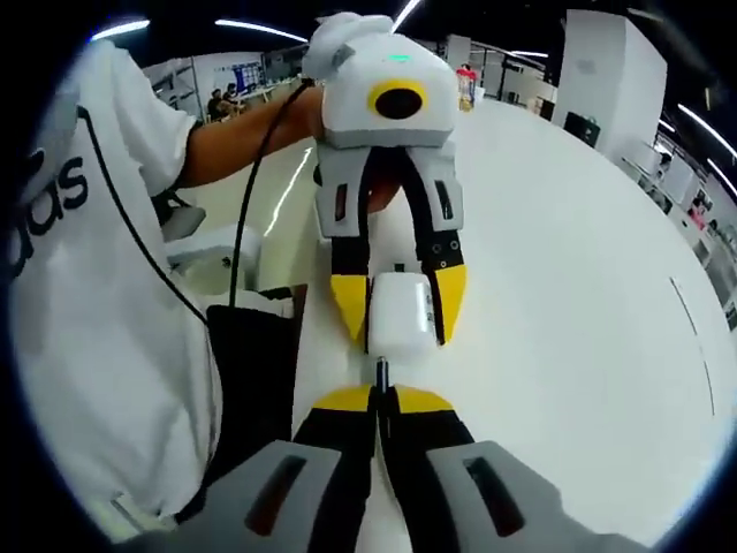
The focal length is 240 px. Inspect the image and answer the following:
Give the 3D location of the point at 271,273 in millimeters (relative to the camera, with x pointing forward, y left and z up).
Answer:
(1251, 617, 40)

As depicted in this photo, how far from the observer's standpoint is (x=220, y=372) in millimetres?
256

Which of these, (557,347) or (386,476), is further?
(557,347)

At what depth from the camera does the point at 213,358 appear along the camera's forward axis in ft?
0.861

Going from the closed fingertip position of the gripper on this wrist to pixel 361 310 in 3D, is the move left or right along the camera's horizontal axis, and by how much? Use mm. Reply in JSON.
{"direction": "left", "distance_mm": 24}

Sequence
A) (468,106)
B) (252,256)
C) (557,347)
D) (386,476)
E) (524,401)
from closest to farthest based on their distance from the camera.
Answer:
(386,476), (524,401), (557,347), (252,256), (468,106)

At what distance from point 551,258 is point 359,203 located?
0.206m

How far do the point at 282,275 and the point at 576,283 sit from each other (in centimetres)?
128.0

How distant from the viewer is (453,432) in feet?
0.227

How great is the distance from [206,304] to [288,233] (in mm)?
1250

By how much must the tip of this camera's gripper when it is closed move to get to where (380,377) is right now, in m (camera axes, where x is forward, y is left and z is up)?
(-0.004, 0.012, 0.003)

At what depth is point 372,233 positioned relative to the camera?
0.750ft

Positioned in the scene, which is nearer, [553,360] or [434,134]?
[434,134]

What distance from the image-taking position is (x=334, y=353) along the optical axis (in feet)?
0.498

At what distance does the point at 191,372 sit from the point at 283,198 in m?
1.785

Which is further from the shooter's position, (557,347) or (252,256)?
(252,256)

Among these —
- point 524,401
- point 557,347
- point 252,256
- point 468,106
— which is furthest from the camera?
point 468,106

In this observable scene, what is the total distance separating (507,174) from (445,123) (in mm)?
306

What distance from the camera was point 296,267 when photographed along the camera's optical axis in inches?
50.09

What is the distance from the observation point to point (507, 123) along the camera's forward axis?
666mm

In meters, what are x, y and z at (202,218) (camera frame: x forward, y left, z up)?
(0.894, 0.857, 0.297)

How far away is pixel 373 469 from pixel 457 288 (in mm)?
121

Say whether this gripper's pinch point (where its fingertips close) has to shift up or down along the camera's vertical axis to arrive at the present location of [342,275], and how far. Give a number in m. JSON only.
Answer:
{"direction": "up", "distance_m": 0.058}

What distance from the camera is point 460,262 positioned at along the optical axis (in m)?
0.149

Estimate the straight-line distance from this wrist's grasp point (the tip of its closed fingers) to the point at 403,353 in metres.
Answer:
0.015

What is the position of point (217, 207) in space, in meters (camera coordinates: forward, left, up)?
(1.609, 1.370, 0.604)

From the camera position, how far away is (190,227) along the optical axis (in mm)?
829
